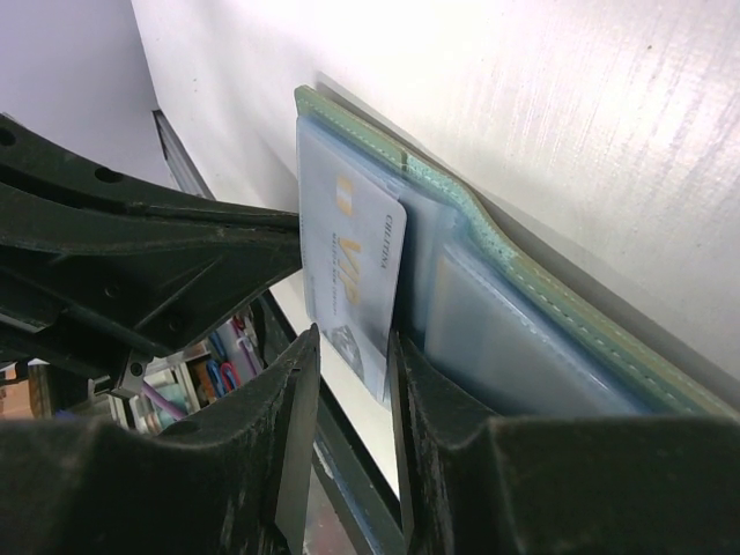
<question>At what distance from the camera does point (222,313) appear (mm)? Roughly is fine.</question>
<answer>192</answer>
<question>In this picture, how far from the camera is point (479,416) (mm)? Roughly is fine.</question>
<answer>79</answer>
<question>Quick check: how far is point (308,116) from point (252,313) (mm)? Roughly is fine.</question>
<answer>262</answer>
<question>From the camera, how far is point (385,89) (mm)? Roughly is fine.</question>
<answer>117</answer>
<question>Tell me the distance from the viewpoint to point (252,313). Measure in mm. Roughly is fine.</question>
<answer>377</answer>
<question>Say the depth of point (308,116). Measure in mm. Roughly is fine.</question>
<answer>140</answer>
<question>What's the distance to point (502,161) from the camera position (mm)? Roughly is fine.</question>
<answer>90</answer>
